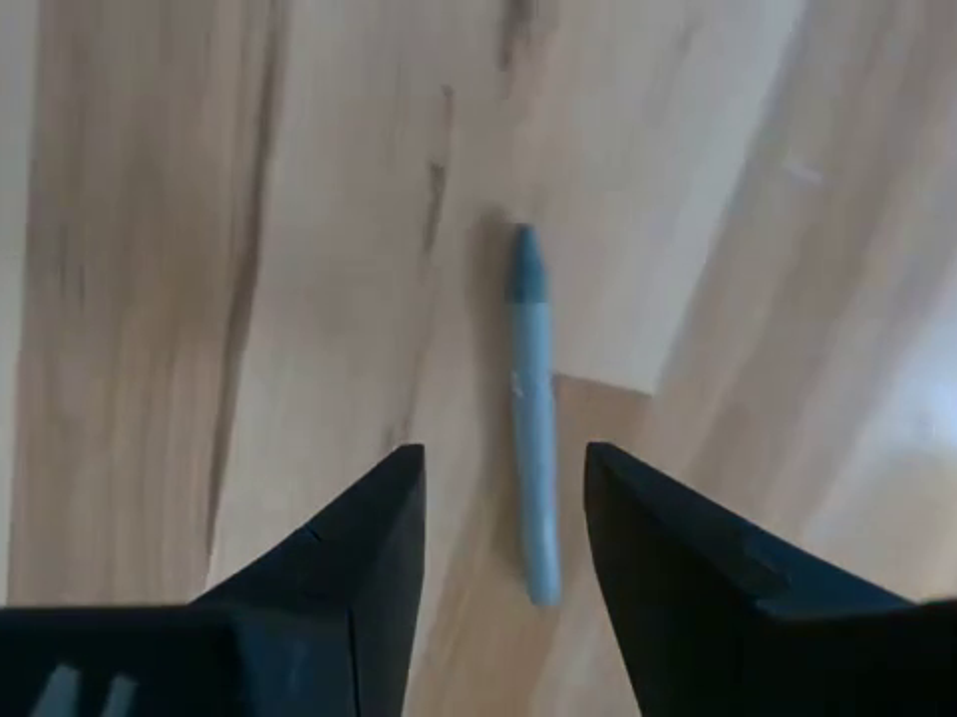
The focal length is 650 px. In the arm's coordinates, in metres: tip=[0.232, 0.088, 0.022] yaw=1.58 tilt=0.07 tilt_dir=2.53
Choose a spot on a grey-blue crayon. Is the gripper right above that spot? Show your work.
Grey-blue crayon: at (527, 285)
Spot straight below the gripper: (496, 400)
Offset right in the picture ≈ 0.005 m
Offset up in the picture ≈ 0.026 m
Picture right, in the arm's axes = (cos(yaw), sin(yaw)) = (cos(1.58), sin(1.58)) = (-0.009, 1.000)
Picture up, in the arm's axes = (-sin(yaw), cos(yaw)) = (-1.000, -0.009)
Move = offset right * picture right + offset up * picture up = 0.005 * (-0.009, 1.000) + 0.026 * (-1.000, -0.009) = (-0.026, 0.005) m
New position = tip + move = (0.232, 0.088) + (-0.026, 0.005) = (0.206, 0.093) m
Distance to move = sqrt((-0.026)^2 + 0.005^2) = 0.026 m
Lined up (within 0.02 m)? 0.026 >= 0.02, so no
